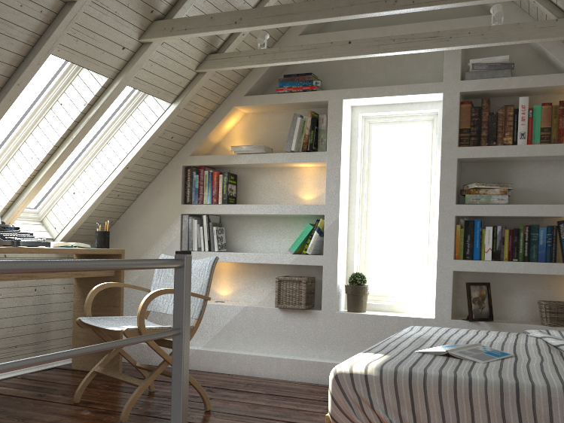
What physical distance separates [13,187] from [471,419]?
2787 millimetres

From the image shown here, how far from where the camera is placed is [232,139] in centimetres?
469

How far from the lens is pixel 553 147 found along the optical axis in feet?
12.3

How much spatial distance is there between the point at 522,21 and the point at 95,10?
2.33 metres

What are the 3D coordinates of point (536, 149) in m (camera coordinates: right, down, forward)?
(1.41, -0.34, 3.78)

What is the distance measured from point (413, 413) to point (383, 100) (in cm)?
251

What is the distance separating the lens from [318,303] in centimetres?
438

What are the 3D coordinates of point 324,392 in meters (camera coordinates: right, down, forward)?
(0.25, 1.06, 3.82)

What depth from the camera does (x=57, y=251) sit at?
3586 mm

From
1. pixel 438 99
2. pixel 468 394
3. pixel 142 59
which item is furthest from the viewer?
pixel 438 99

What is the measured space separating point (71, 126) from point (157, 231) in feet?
4.09

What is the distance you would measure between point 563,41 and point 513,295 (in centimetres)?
143

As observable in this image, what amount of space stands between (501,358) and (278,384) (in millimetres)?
1888

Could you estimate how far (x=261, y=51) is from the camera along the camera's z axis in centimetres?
383

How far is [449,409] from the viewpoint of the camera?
204 centimetres

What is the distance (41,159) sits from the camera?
11.9 ft

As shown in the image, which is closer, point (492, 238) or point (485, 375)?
point (485, 375)

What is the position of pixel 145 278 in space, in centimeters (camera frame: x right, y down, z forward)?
(-97, 47, 464)

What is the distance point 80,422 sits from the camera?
2.97m

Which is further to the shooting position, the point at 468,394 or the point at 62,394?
the point at 62,394

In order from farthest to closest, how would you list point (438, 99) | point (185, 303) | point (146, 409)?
point (438, 99) > point (146, 409) > point (185, 303)

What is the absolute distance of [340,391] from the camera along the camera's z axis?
7.12 ft

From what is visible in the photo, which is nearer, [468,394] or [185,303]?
[185,303]
